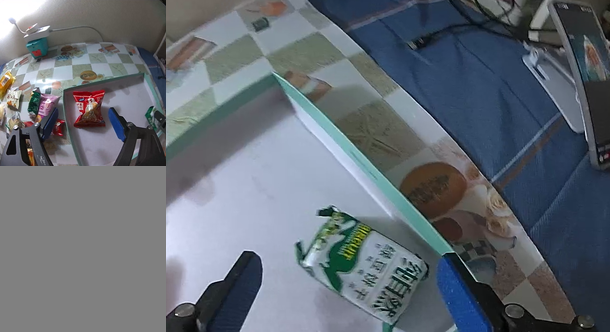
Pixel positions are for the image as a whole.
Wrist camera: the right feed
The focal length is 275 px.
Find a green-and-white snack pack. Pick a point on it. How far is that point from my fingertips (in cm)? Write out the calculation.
Where the fingertips would meet: at (349, 255), depth ≈ 12.9 cm
Green-and-white snack pack: at (364, 276), depth ≈ 14.1 cm
Ahead = object depth − fingertip depth = 14.1 − 12.9 = 1.2 cm
Right of the fingertips ≈ 0.8 cm
Down from the fingertips ≈ 1.5 cm
Distance = √(ahead² + right² + down²) = √(1.2² + 0.8² + 1.5²) = 2.1 cm
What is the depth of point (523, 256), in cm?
15.8
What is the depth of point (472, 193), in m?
0.183
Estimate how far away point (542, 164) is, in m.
0.187
